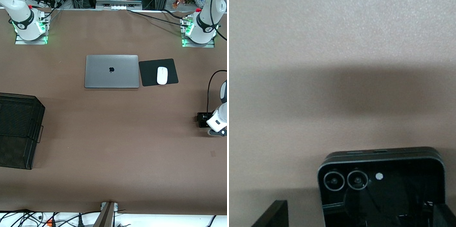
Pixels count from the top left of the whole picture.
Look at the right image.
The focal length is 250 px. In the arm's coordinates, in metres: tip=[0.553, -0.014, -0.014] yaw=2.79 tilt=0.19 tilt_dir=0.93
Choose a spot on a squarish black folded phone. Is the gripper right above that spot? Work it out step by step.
Squarish black folded phone: pixel (382, 178)
Where the gripper would land: (361, 206)
Error right in the image ~ 0.015 m
Error up in the image ~ 0.032 m
Image right, in the arm's axes = (cos(yaw), sin(yaw)) = (cos(2.79), sin(2.79)) = (-0.939, 0.344)
Image up, in the arm's axes = (-sin(yaw), cos(yaw)) = (-0.344, -0.939)
Move = error right * image right + error up * image up = 0.015 * (-0.939, 0.344) + 0.032 * (-0.344, -0.939) = (-0.025, -0.025) m
New position = tip + move = (0.553, -0.014) + (-0.025, -0.025) = (0.528, -0.039) m
Distance to move = sqrt((-0.025)**2 + (-0.025)**2) = 0.035 m
Lined up (within 0.02 m)? 0.035 >= 0.02, so no
